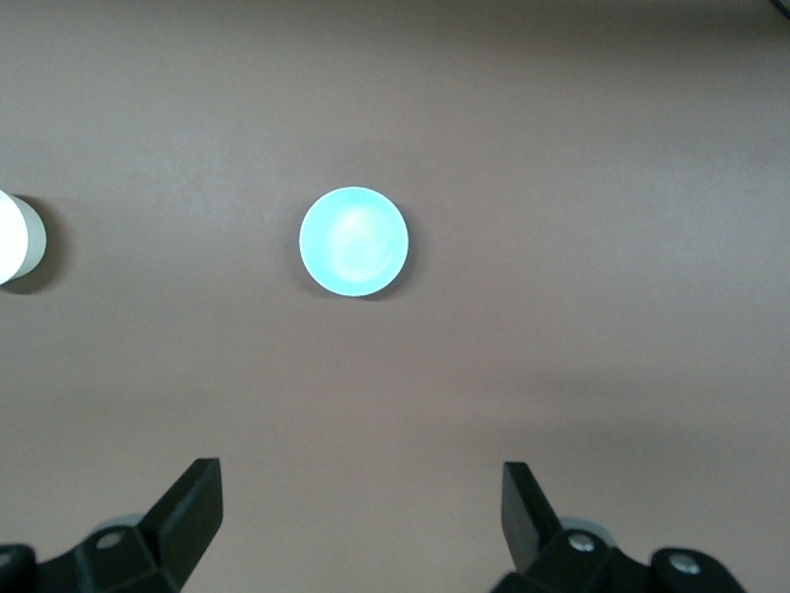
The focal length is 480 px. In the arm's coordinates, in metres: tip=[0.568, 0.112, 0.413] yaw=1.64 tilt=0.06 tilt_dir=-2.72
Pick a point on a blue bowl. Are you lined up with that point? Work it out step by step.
Blue bowl: pixel (354, 242)
Spot straight below the gripper: (393, 327)
Gap right in the picture: about -0.043 m
Gap up in the picture: about 0.102 m
Picture right, in the arm's axes = (cos(yaw), sin(yaw)) = (cos(1.64), sin(1.64)) = (-0.069, 0.998)
Picture up, in the arm's axes = (-sin(yaw), cos(yaw)) = (-0.998, -0.069)
Move = gap right * picture right + gap up * picture up = -0.043 * (-0.069, 0.998) + 0.102 * (-0.998, -0.069) = (-0.099, -0.050) m
New position = tip + move = (0.568, 0.112) + (-0.099, -0.050) = (0.469, 0.062) m
Distance to move = sqrt((-0.099)^2 + (-0.050)^2) = 0.111 m
Lined up (within 0.02 m)? 0.111 >= 0.02, so no
